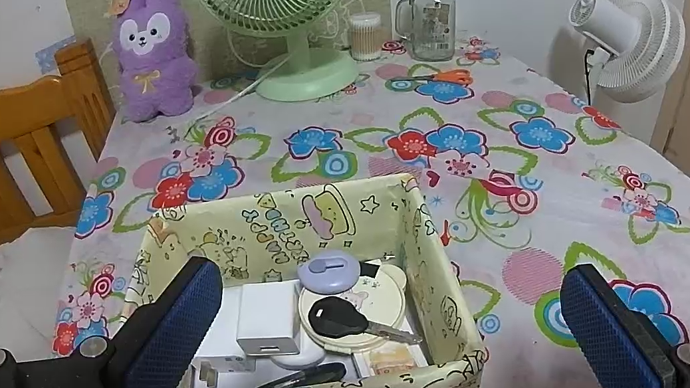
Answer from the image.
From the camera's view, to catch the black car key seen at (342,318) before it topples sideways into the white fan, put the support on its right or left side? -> right
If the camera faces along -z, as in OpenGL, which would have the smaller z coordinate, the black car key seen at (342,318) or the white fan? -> the white fan
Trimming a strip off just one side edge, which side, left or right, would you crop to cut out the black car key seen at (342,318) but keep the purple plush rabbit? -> right
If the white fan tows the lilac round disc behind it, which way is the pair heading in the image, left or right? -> right
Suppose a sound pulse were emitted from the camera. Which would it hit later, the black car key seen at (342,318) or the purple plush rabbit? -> the purple plush rabbit
